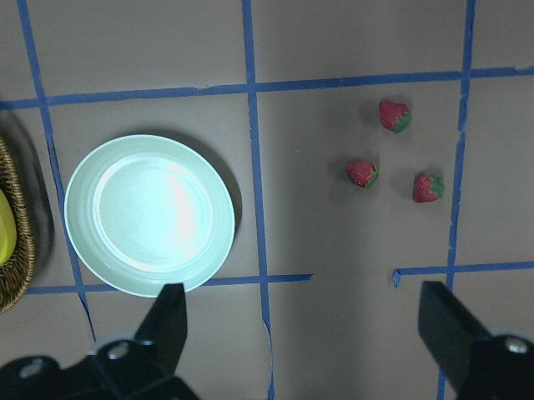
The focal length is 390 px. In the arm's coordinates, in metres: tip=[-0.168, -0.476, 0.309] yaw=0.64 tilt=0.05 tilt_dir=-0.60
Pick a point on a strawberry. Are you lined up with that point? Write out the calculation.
Strawberry: at (395, 116)
Spot straight below the gripper: (285, 166)
Offset right in the image ≈ 0.118 m
Offset up in the image ≈ 0.057 m
Image right, in the arm's axes = (cos(yaw), sin(yaw)) = (cos(0.64), sin(0.64)) = (0.802, 0.597)
Image up, in the arm's axes = (-sin(yaw), cos(yaw)) = (-0.597, 0.802)
Move = offset right · image right + offset up · image up = 0.118 · (0.802, 0.597) + 0.057 · (-0.597, 0.802) = (0.061, 0.116) m
Goal = tip + move = (-0.168, -0.476) + (0.061, 0.116) = (-0.107, -0.360) m
Length of the move = √(0.061² + 0.116²) = 0.131 m
Lined up (within 0.02 m)? 0.131 ≥ 0.02, so no
